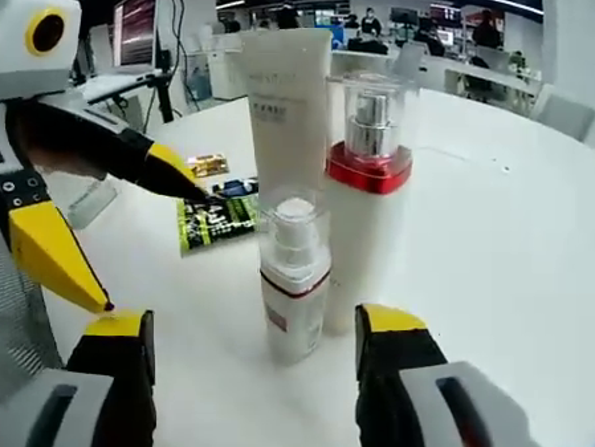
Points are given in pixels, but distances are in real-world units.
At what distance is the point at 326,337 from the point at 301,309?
0.250 ft

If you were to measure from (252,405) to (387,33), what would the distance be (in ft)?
18.76

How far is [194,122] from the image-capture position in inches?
23.55

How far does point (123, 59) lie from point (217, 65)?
121.16 inches

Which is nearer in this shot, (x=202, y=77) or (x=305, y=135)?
(x=305, y=135)

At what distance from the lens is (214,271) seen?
24.5 centimetres

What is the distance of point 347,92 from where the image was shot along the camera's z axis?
0.379 feet

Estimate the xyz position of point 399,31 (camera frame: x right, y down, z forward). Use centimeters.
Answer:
(205.1, -340.8, 404.6)

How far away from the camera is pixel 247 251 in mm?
266

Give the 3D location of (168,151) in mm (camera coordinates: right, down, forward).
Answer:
(-86, -47, 170)

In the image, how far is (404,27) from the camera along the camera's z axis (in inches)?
155.76

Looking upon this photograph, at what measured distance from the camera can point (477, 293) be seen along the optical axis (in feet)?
0.69

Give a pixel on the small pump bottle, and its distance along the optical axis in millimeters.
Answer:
(294, 280), 122 millimeters

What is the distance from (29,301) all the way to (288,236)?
0.30 meters

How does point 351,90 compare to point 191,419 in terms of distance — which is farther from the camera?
point 191,419

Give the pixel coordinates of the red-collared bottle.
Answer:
[365, 214]

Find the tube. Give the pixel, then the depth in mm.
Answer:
(288, 114), 144 mm

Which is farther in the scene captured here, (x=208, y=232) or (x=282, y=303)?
(x=208, y=232)

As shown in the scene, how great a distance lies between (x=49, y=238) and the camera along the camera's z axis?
71mm

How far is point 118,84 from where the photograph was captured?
49.6 centimetres
